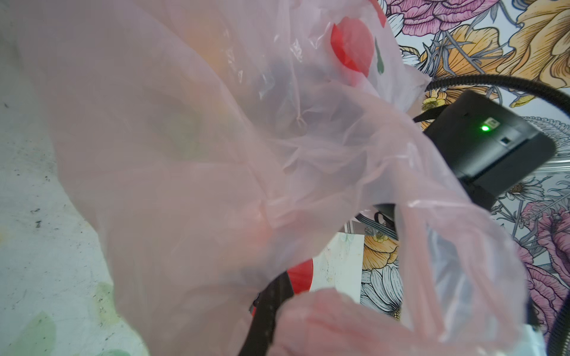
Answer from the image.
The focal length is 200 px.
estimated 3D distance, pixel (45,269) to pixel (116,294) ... 59 mm
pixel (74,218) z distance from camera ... 186 mm
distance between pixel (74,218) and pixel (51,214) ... 15 mm
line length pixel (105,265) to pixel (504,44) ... 731 mm
